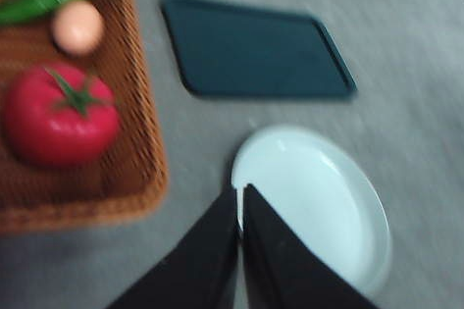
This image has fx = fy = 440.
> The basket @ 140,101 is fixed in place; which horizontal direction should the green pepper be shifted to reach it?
right
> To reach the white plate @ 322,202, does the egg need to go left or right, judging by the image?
right
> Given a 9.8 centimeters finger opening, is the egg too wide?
no
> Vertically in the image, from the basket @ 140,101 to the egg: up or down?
up
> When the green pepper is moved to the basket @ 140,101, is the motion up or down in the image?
down
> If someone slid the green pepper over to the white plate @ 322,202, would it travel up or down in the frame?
down
